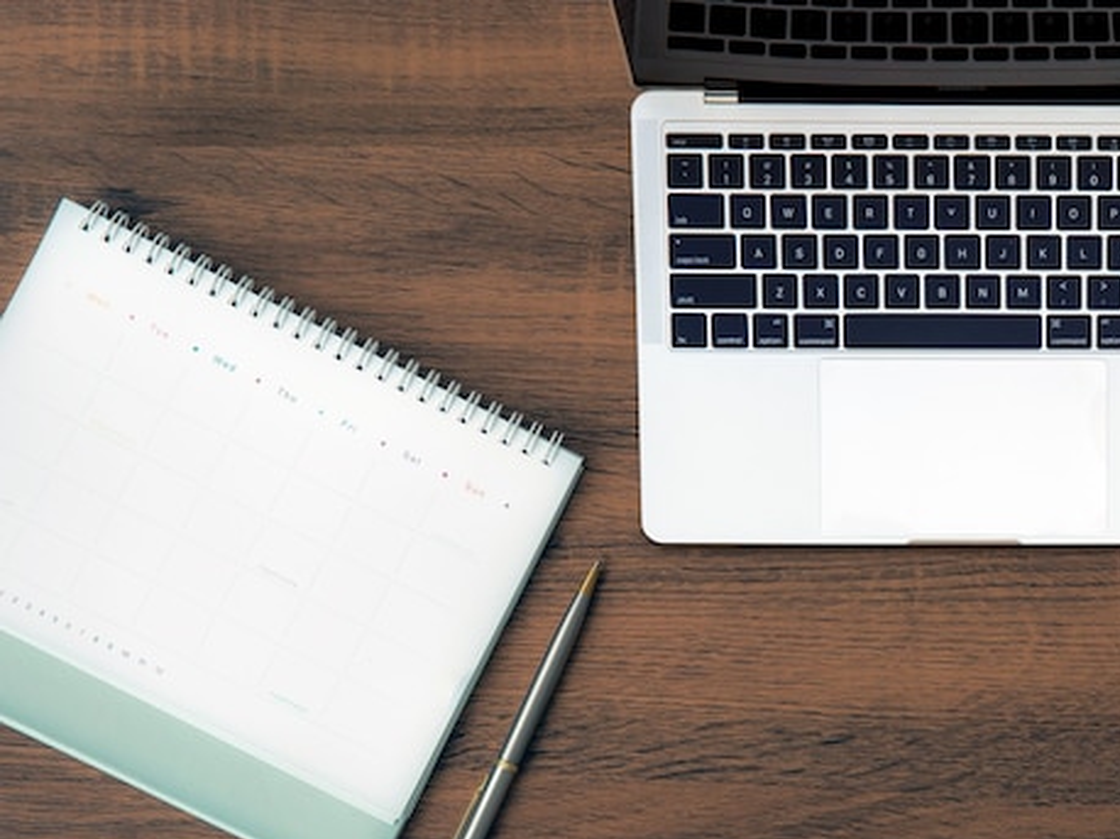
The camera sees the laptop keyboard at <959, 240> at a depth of 102.2 cm.
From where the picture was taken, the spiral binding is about 102.9 cm away.
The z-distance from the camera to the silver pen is 102.6 cm.
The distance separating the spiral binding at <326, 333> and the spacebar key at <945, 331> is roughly 26.7 cm.
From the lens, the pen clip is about 103.3 cm away.
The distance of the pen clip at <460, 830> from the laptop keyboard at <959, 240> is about 33.3 cm.
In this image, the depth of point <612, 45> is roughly 103.3 cm.
